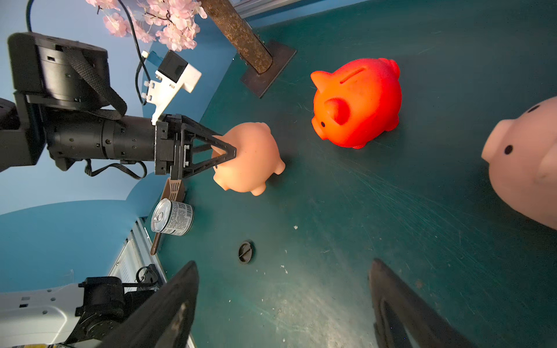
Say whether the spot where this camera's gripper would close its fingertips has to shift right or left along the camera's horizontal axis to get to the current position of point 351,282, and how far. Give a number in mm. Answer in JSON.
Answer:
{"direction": "right", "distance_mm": 95}

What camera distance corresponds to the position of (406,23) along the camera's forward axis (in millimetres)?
349

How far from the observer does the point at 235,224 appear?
0.403 m

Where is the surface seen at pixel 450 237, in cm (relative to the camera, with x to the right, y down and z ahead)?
(19.2, 7.4, 21.6)

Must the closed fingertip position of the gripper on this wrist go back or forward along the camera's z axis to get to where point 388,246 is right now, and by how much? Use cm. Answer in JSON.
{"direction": "forward", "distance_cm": 15.0}

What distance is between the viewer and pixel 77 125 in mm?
230

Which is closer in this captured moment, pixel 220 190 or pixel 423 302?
pixel 423 302

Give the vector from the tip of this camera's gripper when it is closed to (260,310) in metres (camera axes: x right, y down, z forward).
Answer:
(-0.027, 0.161, 0.212)

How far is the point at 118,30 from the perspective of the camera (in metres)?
0.501

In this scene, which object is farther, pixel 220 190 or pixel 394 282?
pixel 220 190

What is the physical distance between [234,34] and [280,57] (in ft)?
0.425

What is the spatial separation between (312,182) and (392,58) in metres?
0.243

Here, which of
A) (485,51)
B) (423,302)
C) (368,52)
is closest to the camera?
(423,302)

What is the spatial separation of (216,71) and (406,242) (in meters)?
0.684

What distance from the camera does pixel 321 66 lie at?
428mm

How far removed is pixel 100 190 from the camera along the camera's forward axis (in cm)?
57.3

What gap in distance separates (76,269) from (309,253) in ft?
2.398

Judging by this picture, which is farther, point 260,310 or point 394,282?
point 260,310

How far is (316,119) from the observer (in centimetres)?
28.4

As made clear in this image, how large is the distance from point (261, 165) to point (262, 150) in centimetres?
2.3

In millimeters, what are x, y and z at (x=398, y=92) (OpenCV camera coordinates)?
(151, -85, 242)

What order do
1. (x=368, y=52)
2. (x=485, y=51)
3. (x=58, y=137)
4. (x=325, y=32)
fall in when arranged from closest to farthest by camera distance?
(x=58, y=137) → (x=485, y=51) → (x=368, y=52) → (x=325, y=32)

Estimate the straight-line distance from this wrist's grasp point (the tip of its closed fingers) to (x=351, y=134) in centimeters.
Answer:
21.1

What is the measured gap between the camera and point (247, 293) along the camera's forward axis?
0.331 metres

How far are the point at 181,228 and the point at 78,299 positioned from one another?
0.618 ft

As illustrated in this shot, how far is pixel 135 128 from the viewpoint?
25.4 centimetres

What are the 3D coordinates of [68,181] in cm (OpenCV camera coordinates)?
(-55.6, 4.0, 52.1)
